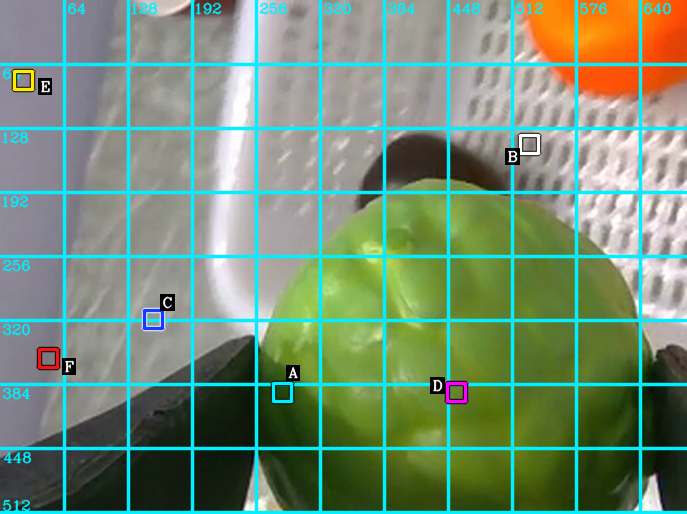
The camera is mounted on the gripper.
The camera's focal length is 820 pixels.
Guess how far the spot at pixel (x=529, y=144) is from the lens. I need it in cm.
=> Approximately 37.2 centimetres
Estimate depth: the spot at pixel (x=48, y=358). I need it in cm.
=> Approximately 71.4 centimetres
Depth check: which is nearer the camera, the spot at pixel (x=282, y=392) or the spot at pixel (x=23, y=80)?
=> The spot at pixel (x=282, y=392)
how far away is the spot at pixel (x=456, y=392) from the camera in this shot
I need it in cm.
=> Approximately 11.7 centimetres
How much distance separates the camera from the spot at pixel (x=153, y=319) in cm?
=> Approximately 59.8 centimetres
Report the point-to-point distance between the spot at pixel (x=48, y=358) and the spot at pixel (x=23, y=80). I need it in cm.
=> Approximately 22.3 centimetres
